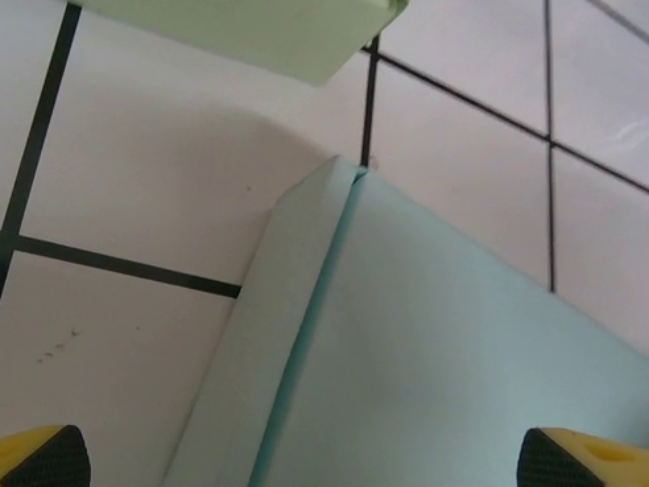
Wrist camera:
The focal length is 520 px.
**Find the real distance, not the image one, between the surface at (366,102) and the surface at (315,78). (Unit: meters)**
0.023m

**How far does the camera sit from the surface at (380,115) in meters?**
0.194m

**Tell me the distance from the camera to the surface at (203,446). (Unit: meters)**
0.114m

